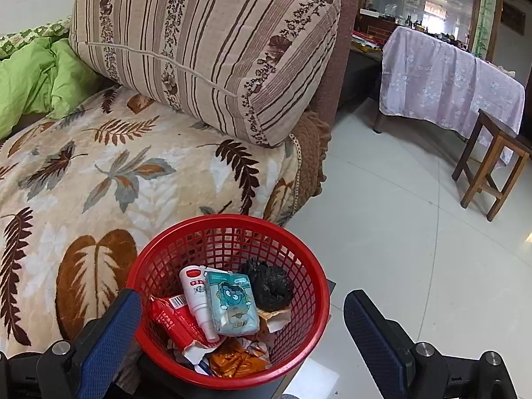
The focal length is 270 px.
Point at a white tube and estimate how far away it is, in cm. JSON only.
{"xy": [197, 299], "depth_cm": 30.1}
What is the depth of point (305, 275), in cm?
30.3
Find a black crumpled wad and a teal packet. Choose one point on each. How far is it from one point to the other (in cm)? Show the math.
Black crumpled wad: pixel (270, 283), depth ~ 31.7 cm
Teal packet: pixel (232, 301), depth ~ 29.6 cm
Gap across the image ~ 4.7 cm
Depth gap = 31.7 - 29.6 = 2.1 cm
Straight-line distance = sqrt(gap across the image**2 + depth gap**2) = sqrt(4.7**2 + 2.1**2) = 5.1 cm
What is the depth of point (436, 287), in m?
0.753
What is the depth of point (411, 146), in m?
1.556
